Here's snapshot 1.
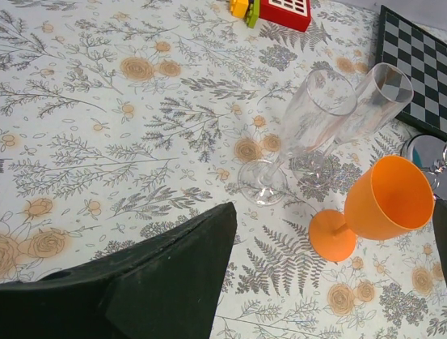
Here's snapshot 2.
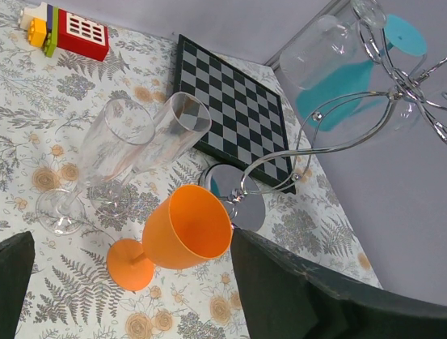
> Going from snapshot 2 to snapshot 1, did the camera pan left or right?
left
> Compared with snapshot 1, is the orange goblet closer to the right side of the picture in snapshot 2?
no
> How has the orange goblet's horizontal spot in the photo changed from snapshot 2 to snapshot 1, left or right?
right
